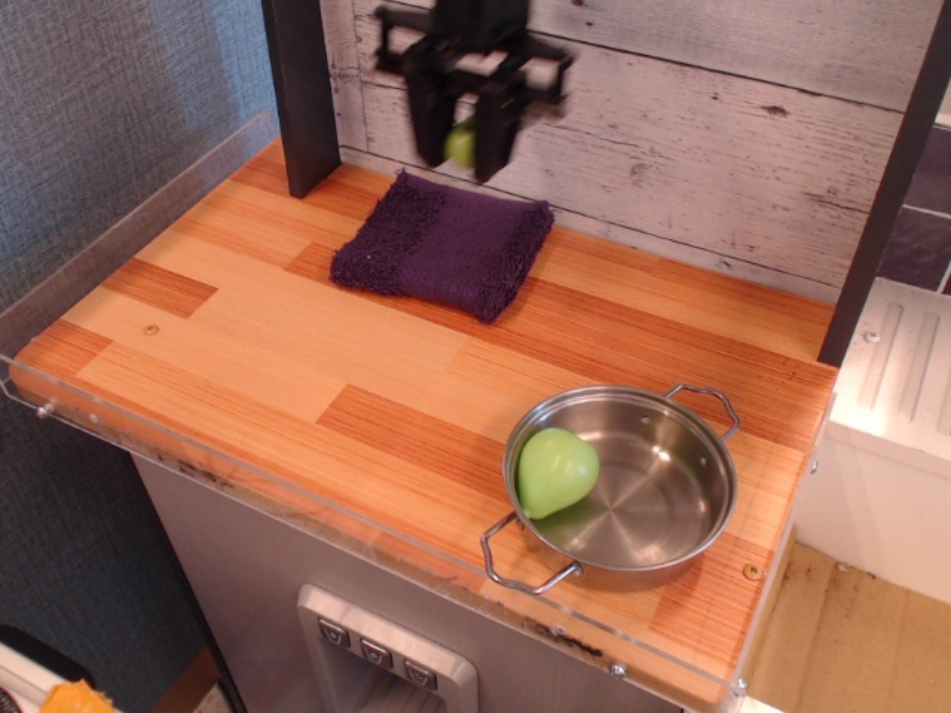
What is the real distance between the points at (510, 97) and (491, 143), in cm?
2.3
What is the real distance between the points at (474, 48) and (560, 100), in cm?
4.5
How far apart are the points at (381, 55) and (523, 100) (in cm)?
7.8
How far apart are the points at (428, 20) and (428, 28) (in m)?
0.01
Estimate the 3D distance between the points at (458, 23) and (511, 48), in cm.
2.6
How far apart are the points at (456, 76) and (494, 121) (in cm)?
3.0
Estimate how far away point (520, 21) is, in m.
0.42
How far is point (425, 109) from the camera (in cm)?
43.1
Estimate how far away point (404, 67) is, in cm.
42.4
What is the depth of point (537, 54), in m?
0.40
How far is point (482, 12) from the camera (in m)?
0.39
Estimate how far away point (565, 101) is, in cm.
41.1
